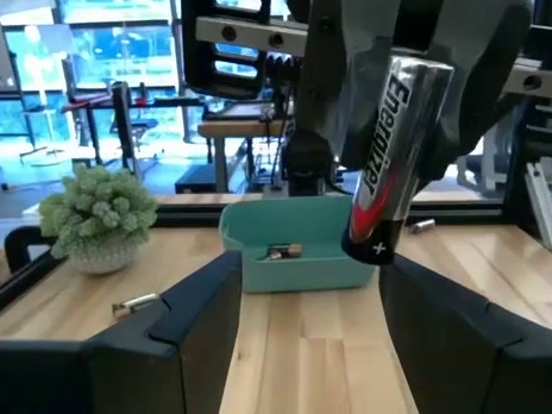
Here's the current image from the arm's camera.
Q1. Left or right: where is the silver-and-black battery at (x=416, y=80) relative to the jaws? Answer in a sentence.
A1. Relative to my fingers, the silver-and-black battery at (x=416, y=80) is on my right.

